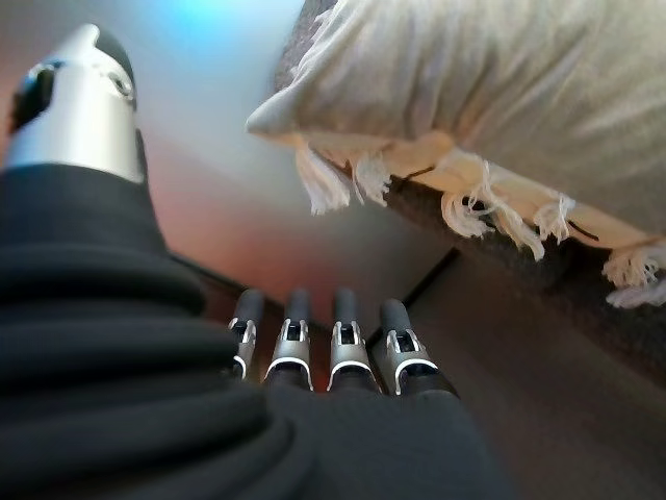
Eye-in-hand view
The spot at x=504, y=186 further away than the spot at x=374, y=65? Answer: yes
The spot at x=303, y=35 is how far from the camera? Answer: roughly 62.2 cm
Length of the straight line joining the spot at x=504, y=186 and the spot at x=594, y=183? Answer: roughly 5.4 cm
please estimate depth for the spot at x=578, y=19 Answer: roughly 19.2 cm
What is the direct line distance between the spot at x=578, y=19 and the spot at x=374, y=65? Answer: roughly 12.3 cm
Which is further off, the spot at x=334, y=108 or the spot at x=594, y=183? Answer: the spot at x=594, y=183
